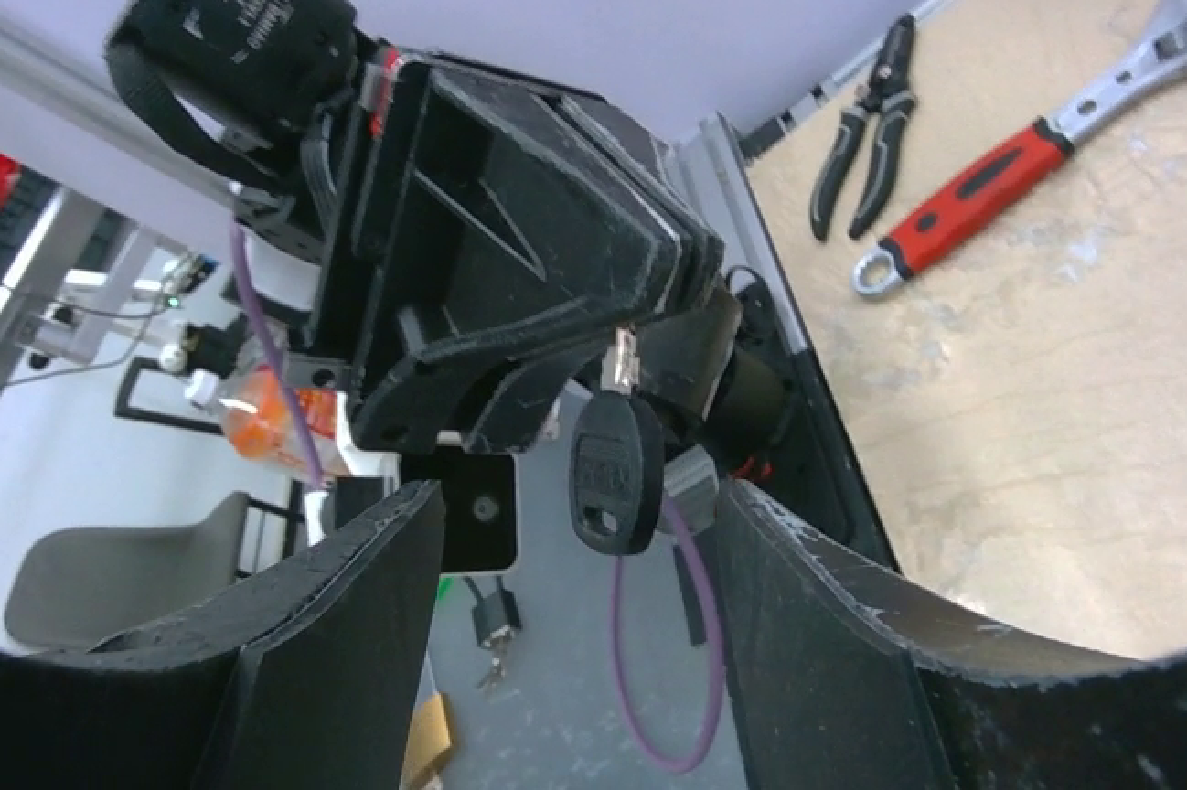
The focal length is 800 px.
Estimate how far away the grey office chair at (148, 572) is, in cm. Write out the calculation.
Physical size: about 61.7 cm
Endpoints: (7, 603), (238, 553)
Size in pixels = sqrt((238 - 7)^2 + (603 - 553)^2) = 236 px
Depth = focal length * physical size / size in pixels = 800 * 61.7 / 236 = 209.2 cm
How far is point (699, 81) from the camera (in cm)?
64.1
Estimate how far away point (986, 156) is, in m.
0.446
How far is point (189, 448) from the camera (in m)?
2.745
